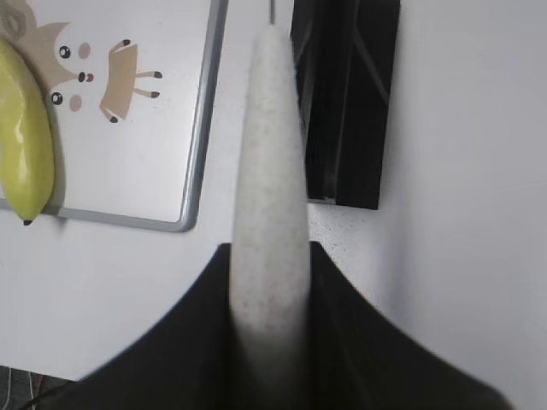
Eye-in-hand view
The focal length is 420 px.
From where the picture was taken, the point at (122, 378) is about 2.4 inches away.
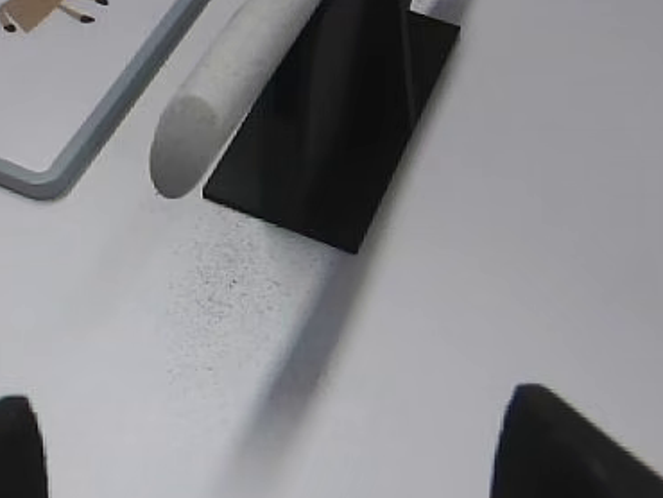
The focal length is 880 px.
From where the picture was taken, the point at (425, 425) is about 13.9 inches away.
